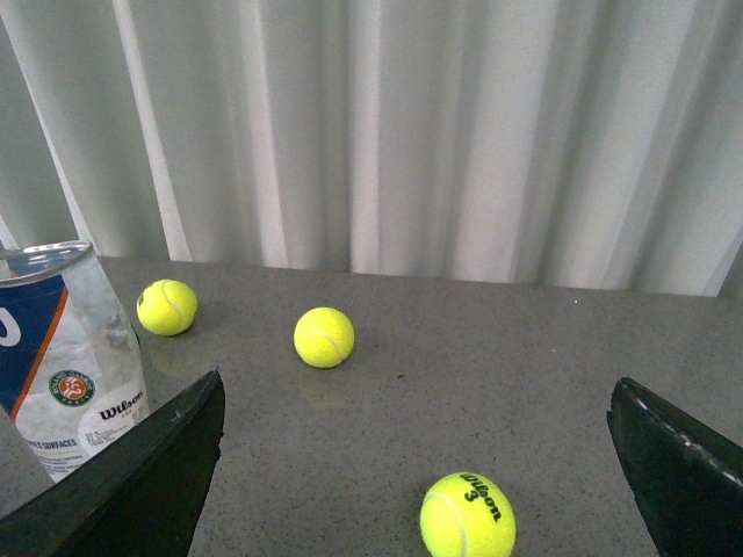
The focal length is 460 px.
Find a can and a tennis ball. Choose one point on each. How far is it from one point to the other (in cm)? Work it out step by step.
Can: at (66, 355), depth ~ 28.8 cm
Tennis ball: at (468, 515), depth ~ 30.0 cm
Difference in the image plane ~ 27.6 cm
Depth difference = 30.0 - 28.8 = 1.2 cm
Distance = sqrt(difference in the image plane**2 + depth difference**2) = sqrt(27.6**2 + 1.2**2) = 27.6 cm
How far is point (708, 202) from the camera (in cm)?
63.4
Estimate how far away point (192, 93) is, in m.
0.617
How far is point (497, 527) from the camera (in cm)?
30.0
